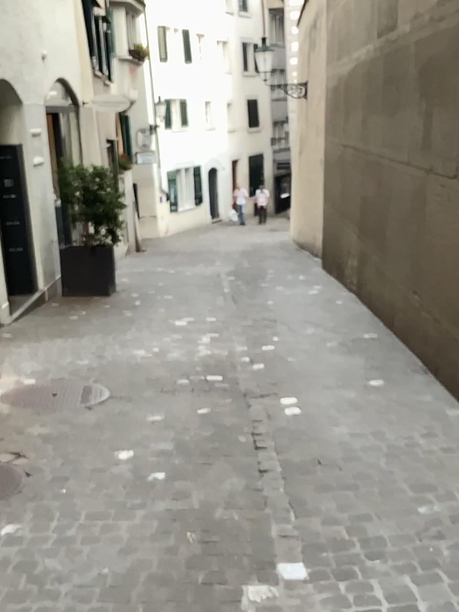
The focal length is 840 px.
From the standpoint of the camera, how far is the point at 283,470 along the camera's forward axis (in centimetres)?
395

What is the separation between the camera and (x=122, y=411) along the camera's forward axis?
491 cm

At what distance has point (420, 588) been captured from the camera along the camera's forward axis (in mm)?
2819

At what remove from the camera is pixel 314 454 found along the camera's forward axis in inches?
163

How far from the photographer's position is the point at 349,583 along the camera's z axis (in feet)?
9.42

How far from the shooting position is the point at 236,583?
114 inches

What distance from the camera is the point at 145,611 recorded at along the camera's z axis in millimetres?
2712

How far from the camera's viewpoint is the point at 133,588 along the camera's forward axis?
287 centimetres
